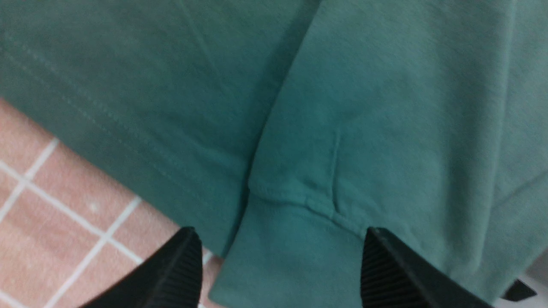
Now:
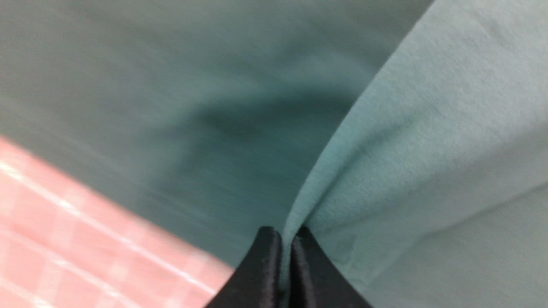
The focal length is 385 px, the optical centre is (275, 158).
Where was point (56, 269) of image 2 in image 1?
out of view
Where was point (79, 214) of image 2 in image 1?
out of view
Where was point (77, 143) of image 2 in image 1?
out of view
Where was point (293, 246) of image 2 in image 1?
on the gripper
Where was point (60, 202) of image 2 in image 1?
out of view
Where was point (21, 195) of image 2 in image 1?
out of view
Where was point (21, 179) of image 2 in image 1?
out of view
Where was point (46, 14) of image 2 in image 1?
out of view
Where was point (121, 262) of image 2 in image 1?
out of view
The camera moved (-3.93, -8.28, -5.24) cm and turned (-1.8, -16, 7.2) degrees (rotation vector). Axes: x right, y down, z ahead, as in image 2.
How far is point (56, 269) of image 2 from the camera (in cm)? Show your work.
Same point in image 1: out of view, so can't triangulate
Depth by eye ≈ 26.4 cm
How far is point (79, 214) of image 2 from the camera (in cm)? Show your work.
Same point in image 1: out of view, so can't triangulate
Depth by eye ≈ 24.2 cm
